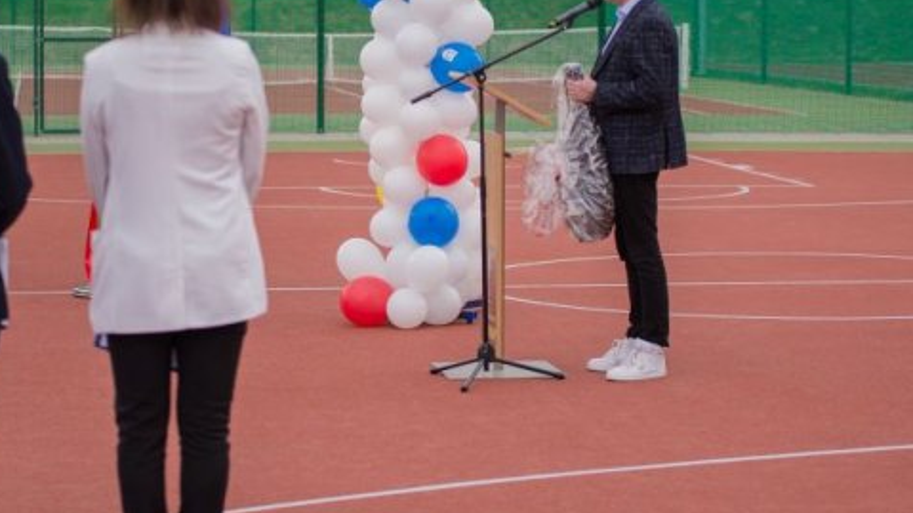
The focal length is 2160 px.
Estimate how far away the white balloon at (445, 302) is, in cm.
1078.9
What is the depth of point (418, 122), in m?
10.641
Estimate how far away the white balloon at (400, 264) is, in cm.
1070.3
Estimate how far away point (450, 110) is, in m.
10.695
